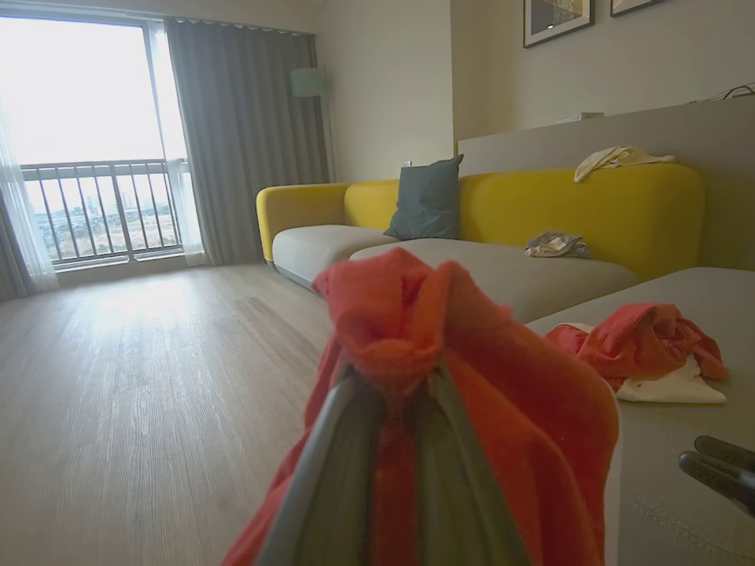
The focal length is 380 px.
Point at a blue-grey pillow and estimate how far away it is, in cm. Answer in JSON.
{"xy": [426, 217], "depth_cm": 183.5}
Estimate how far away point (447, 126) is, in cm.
220.5
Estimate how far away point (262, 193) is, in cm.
273.2
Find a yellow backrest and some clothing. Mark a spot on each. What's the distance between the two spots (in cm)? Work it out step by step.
Yellow backrest: pixel (632, 209), depth ≈ 119.4 cm
Clothing: pixel (552, 244), depth ≈ 126.7 cm
Offset across the image ≈ 25.2 cm
Depth offset = 126.7 - 119.4 = 7.3 cm
Distance = √(offset across the image² + depth offset²) = √(25.2² + 7.3²) = 26.2 cm
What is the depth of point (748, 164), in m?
1.136
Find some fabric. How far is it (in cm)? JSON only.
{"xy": [622, 156], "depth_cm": 129.9}
